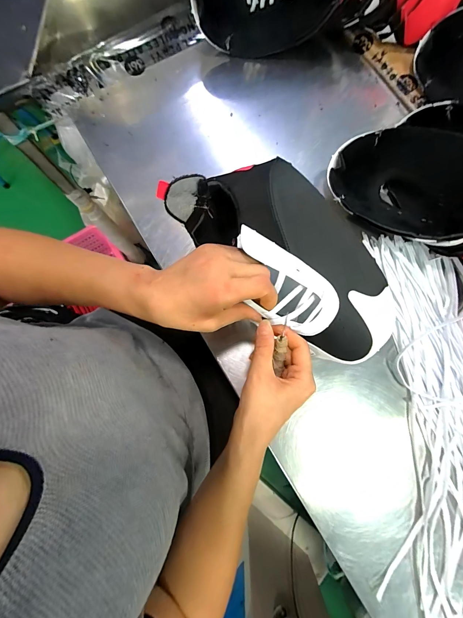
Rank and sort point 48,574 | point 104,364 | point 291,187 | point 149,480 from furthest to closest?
1. point 291,187
2. point 104,364
3. point 149,480
4. point 48,574

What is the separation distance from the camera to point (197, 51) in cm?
49.4

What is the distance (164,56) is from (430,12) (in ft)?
1.424

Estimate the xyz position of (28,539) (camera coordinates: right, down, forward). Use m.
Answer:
(-0.114, 0.130, 0.158)

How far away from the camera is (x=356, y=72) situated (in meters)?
0.483

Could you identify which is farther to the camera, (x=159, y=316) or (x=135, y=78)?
(x=135, y=78)

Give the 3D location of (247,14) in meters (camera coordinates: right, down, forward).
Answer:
(0.030, -0.495, 0.463)

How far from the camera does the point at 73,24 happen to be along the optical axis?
0.439 meters

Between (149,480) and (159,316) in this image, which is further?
(159,316)

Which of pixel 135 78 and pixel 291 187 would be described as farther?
pixel 135 78

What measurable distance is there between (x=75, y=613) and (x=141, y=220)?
1.373ft

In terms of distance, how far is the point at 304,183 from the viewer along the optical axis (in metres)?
0.262

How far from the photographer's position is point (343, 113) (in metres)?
0.458

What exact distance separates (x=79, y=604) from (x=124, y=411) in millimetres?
108

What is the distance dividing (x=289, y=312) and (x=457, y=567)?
1.270 ft

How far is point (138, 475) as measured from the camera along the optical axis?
0.656ft

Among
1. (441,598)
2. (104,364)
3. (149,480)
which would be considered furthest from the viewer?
(441,598)

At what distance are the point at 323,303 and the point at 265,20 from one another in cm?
52.8

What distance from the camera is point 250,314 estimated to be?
0.928ft

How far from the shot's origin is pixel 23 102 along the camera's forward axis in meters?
0.500

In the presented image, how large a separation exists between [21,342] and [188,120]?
451mm

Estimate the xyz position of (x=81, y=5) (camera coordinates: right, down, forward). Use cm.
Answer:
(-22.1, -45.2, 42.1)

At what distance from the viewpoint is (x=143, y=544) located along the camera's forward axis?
0.608 ft
